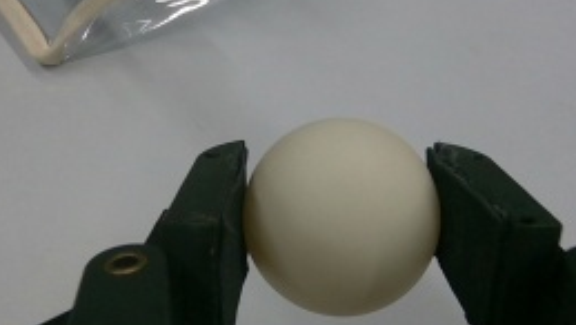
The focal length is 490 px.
Input: gripper aperture needed for the smooth cream ball (cm)? Digits only.
Output: 3.3
Input: Please report the distance between the lens and the smooth cream ball. Use cm. Digits only.
Output: 7.3
